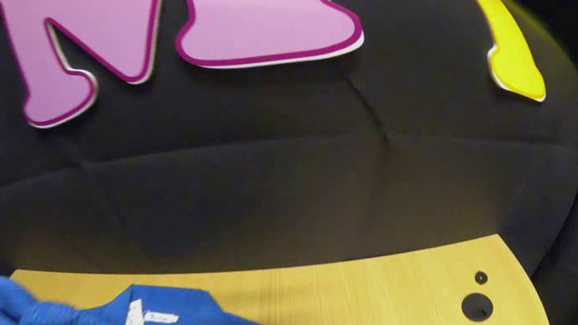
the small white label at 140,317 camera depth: 26.3 cm
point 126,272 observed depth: 36.2 cm
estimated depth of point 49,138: 21.5 cm
